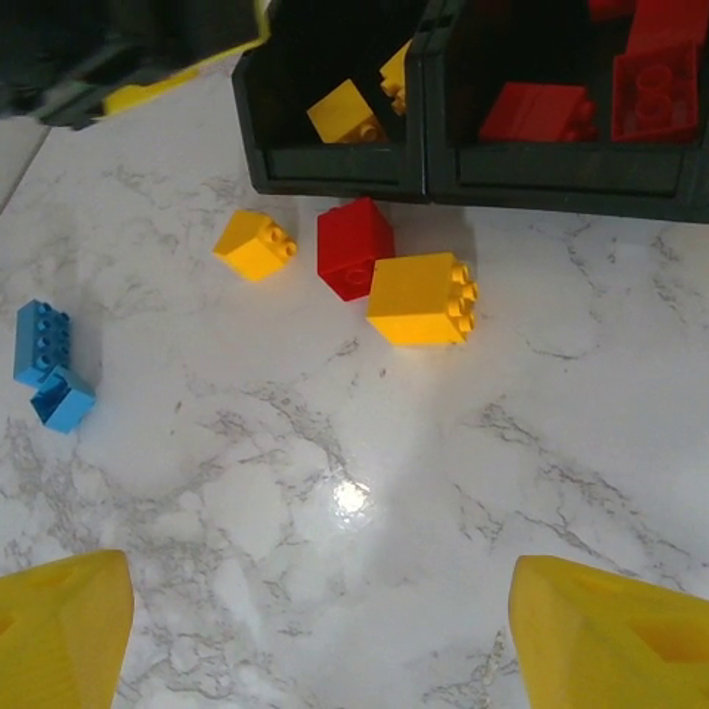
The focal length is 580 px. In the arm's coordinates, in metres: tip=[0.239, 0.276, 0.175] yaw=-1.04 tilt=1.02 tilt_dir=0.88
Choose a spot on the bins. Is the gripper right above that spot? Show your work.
Bins: pixel (333, 177)
Where the gripper would land: (534, 635)
Offset right in the image ≈ -0.060 m
Offset up in the image ≈ 0.226 m
Image right, in the arm's axes = (cos(yaw), sin(yaw)) = (cos(-1.04), sin(-1.04)) = (0.506, -0.862)
Image up, in the arm's axes = (-sin(yaw), cos(yaw)) = (0.862, 0.506)
Move = offset right × image right + offset up × image up = -0.060 × (0.506, -0.862) + 0.226 × (0.862, 0.506) = (0.164, 0.166) m
Goal = tip + move = (0.239, 0.276) + (0.164, 0.166) = (0.403, 0.442) m
Length of the move = √(0.164² + 0.166²) = 0.233 m
Lined up (within 0.02 m)? 0.233 ≥ 0.02, so no
